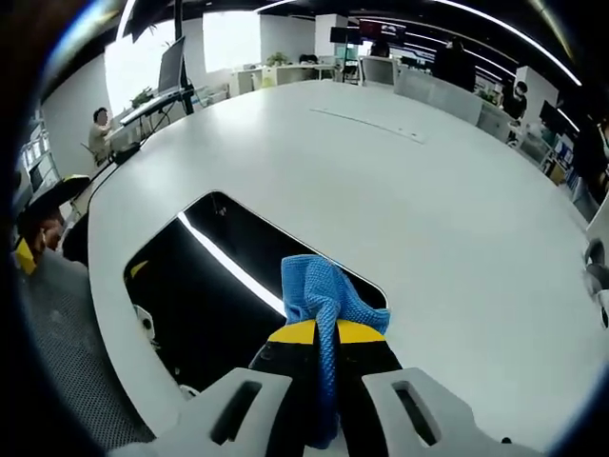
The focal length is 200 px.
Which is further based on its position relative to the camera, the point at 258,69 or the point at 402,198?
the point at 258,69

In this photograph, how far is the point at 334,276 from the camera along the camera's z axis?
0.13 metres

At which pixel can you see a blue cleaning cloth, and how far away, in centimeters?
(322, 296), 11.1 centimeters

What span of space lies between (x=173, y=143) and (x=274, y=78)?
3.76 metres

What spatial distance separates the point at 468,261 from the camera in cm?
16.3

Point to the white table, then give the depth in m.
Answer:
[456,208], 0.215 m

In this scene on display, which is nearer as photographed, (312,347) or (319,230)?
(312,347)

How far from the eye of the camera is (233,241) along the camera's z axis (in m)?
0.17

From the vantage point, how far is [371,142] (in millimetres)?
323

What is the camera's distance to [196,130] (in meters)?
0.40

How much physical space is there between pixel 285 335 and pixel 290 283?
0.05m

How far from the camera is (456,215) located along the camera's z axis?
8.15 inches

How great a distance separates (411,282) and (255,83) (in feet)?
16.54

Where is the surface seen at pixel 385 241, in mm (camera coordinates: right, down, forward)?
(64, 9, 180)

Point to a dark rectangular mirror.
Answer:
(205, 287)

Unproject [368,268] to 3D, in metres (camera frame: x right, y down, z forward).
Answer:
(0.043, 0.031, 0.161)

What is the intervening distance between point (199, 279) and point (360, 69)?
88.15 inches

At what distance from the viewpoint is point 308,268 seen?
131mm

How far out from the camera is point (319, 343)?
3.46 inches

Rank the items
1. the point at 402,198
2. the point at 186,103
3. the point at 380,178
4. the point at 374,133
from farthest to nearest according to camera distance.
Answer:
the point at 186,103
the point at 374,133
the point at 380,178
the point at 402,198
